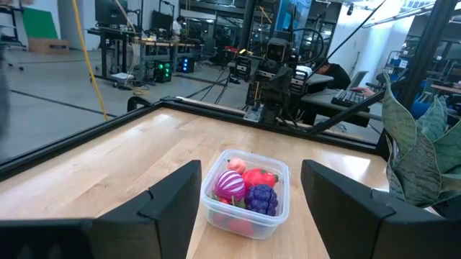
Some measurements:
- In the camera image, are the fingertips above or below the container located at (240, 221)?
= Above
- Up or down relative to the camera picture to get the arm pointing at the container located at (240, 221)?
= down
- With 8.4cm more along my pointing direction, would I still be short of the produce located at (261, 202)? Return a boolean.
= True
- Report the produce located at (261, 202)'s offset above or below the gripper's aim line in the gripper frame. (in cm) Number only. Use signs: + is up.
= -15.7
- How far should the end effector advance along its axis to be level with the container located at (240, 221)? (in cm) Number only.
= 14.8
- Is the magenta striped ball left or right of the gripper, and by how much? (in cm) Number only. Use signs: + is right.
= -1.5
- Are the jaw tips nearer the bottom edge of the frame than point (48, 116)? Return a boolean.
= True
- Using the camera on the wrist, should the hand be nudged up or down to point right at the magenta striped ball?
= down
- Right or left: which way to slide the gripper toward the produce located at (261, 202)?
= right
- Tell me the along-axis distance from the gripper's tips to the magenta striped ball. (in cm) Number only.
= 20.4
